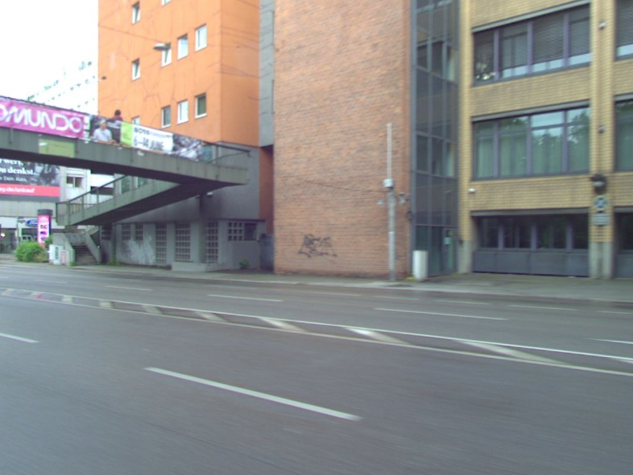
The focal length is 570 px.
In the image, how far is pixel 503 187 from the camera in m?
25.5

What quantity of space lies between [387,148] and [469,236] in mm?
6055

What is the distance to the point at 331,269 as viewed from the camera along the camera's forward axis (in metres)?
25.6

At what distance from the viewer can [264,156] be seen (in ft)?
112

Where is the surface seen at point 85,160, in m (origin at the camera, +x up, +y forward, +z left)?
(2.85, 21.09, 8.74)

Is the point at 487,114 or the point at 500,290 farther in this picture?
the point at 487,114

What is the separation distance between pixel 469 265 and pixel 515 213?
3.06 metres

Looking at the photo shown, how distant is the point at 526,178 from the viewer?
25.0 m

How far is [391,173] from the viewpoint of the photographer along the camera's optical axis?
77.0 ft

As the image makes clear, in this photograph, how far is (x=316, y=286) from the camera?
2229 centimetres

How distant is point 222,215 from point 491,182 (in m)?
14.7

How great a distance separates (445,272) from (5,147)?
18.2 m

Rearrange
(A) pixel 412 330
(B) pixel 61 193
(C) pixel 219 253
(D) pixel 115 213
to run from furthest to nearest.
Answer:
1. (B) pixel 61 193
2. (D) pixel 115 213
3. (C) pixel 219 253
4. (A) pixel 412 330

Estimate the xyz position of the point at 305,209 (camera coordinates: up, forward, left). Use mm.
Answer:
(1297, 26615, 534)

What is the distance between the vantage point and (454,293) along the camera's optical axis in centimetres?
1855

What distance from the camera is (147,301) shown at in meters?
15.0

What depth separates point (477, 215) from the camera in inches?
1038

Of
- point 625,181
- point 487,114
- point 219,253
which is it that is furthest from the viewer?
point 219,253

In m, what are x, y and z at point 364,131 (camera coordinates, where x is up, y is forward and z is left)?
(4.42, 24.45, -2.02)

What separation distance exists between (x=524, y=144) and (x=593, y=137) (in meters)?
3.14

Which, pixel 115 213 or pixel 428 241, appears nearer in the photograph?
pixel 428 241

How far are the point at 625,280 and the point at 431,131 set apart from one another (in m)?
9.49

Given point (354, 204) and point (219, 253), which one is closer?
point (354, 204)
